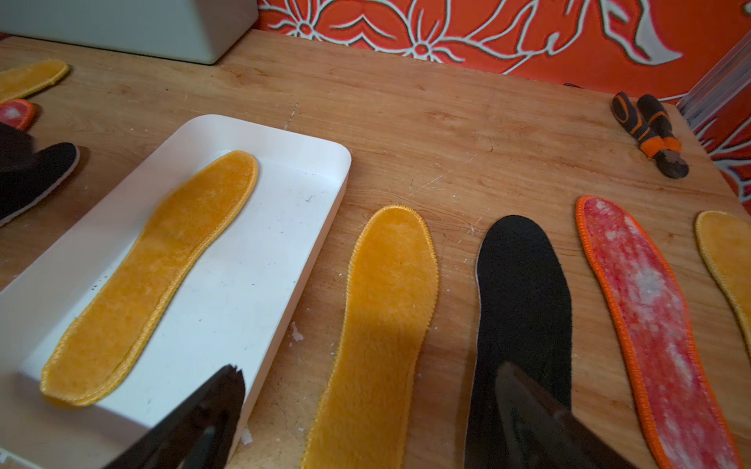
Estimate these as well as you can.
Query: Suppose the amber insole at (103, 342) and the black insole at (525, 297) swapped spots. In the image, which side of the black insole at (525, 297) would the amber insole at (103, 342) then be on: left or right?
Result: right
Query: If the robot grabbed the amber insole at (103, 342) when it meant to grab the black insole at (525, 297), did it err to the left or right?
Result: left
